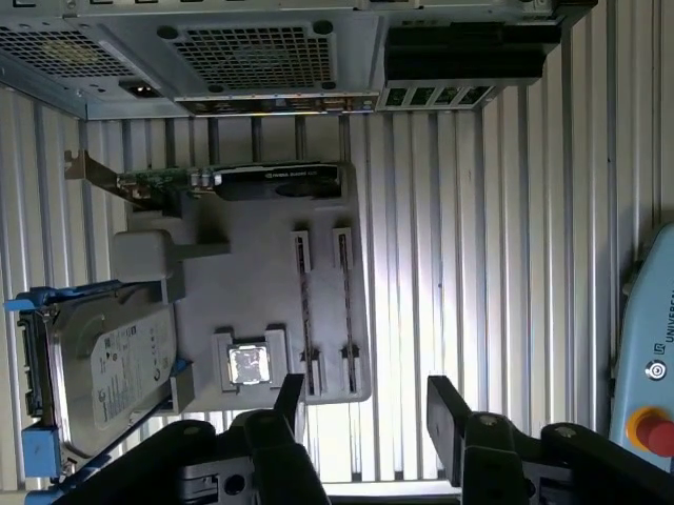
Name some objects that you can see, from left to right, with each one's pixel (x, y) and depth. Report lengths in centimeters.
1. hard drive: [98, 363]; 26.1 cm
2. cpu processor: [248, 364]; 36.3 cm
3. gray plastic tray: [251, 290]; 37.0 cm

